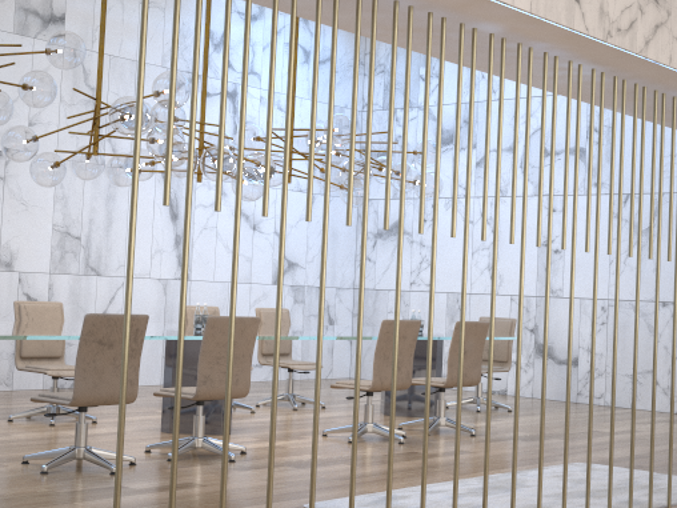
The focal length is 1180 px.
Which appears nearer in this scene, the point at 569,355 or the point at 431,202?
the point at 569,355

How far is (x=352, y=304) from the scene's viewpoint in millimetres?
16562

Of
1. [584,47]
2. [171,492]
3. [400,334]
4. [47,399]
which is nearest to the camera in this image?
[171,492]

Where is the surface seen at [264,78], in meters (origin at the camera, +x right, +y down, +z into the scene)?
(-0.95, -2.27, 15.22)

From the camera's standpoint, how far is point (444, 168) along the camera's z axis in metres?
15.6

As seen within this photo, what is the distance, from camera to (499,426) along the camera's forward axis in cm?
1118

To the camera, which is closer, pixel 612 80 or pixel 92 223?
pixel 612 80

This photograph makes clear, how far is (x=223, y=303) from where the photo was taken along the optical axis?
14754 mm

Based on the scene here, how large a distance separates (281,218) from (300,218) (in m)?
11.2

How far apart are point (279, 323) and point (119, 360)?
325 cm

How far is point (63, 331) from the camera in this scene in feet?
27.1

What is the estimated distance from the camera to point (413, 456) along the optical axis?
880 cm

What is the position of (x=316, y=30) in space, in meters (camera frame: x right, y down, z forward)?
(-0.09, -0.89, 4.68)

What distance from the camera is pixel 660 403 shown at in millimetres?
13396

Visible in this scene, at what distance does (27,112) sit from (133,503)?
23.4ft

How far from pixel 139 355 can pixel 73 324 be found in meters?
2.08

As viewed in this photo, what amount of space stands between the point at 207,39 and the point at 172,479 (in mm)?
6244

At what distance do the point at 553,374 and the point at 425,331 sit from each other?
9.66ft

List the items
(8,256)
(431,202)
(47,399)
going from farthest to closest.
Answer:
(431,202) → (8,256) → (47,399)

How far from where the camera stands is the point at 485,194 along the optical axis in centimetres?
555

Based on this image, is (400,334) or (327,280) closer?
(400,334)

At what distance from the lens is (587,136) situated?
1421cm

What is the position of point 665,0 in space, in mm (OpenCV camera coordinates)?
(1767, -1367, 6311)
